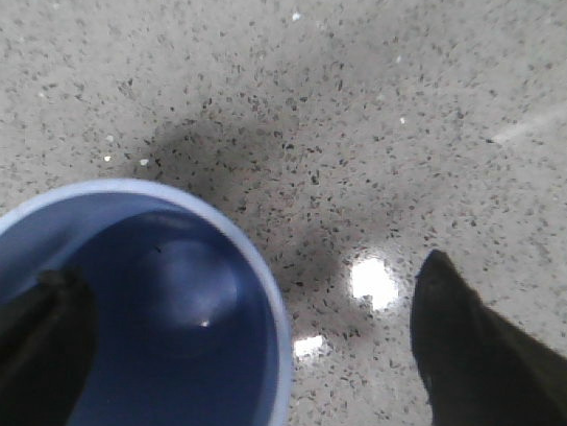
The picture puts the point at column 91, row 70 at a depth of 0.218 meters.
The straight-line distance between the point at column 91, row 70 and the point at column 301, row 131 is 0.095 meters.
The range from the camera to the point at column 320, row 60 is 0.221 meters.
